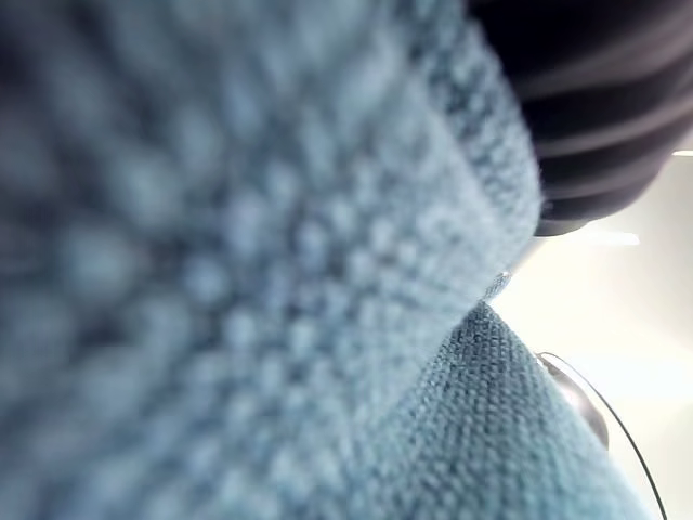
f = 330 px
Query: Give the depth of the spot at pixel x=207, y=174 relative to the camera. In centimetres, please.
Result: ~3.9 centimetres
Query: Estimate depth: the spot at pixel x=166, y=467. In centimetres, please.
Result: ~4.4 centimetres
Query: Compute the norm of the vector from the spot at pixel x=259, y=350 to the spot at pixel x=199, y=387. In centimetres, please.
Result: ~0.8 centimetres
